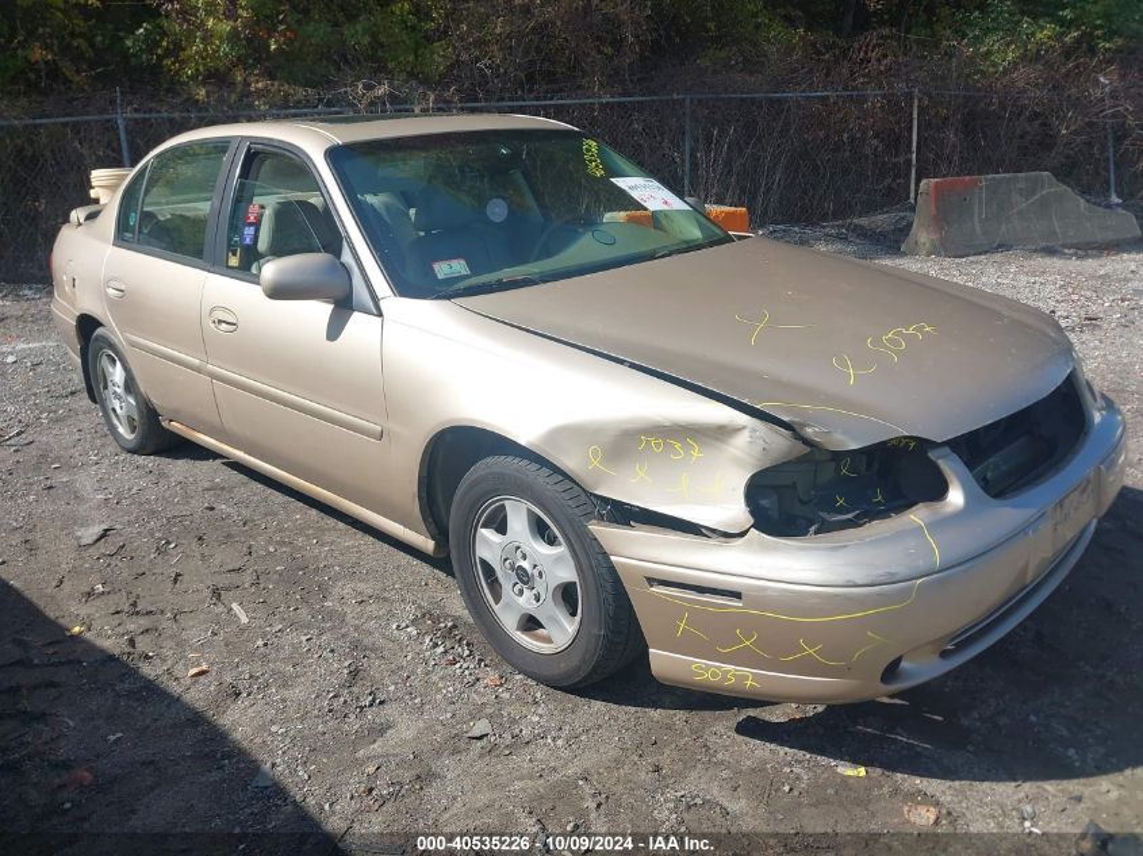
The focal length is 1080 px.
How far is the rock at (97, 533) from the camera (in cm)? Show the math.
Edge pixels: (76, 539), (114, 529)
Actual span ~ 18.2 cm
Apparent span = sqrt((114 - 76)**2 + (539 - 529)**2) = 39 px
Distance from the camera = focal length * actual span / apparent span = 1080 * 18.2 / 39 = 504.0 cm
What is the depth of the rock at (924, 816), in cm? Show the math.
Edge pixels: (903, 813), (940, 816)
Actual span ~ 9.6 cm
Apparent span = sqrt((940 - 903)**2 + (816 - 813)**2) = 37 px
Distance from the camera = focal length * actual span / apparent span = 1080 * 9.6 / 37 = 280.2 cm
